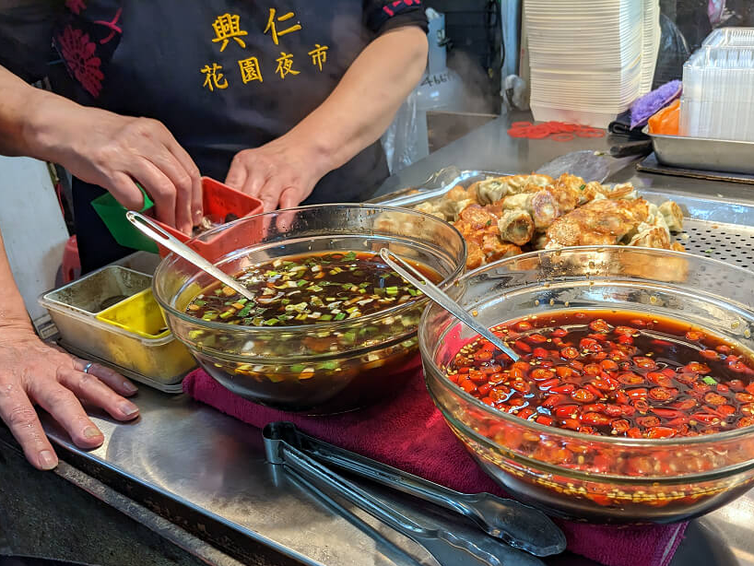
Judging from the image, the metal tongs at (469, 505) is about 238 millimetres long.
Of the metal tray at (701, 224) and the glass bowl of soy sauce at (630, 379), the one with the larger depth is the metal tray.
